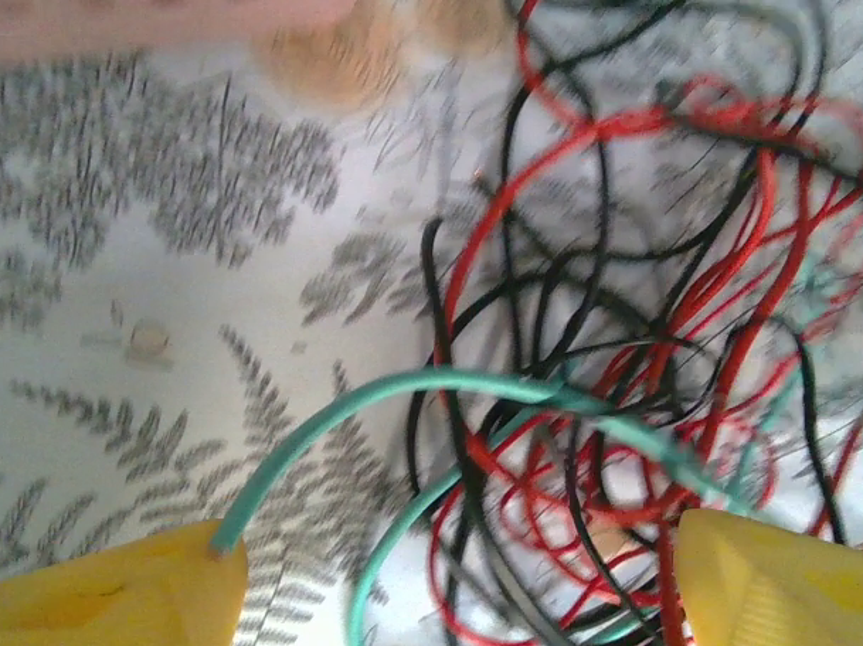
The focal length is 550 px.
Robot, how far forward along the gripper's pointing direction is the pink basket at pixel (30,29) from your fingertips, in cm? Digits only. 5.6
Relative to the gripper, how far over to the left or right is the pink basket, in cm? Digits only. Use signs: + is left. 8.6
Compute the up-down displacement of the pink basket from the gripper's pointing axis in the tool frame. I need it in cm. Digits only. Use signs: + is down. -8.0
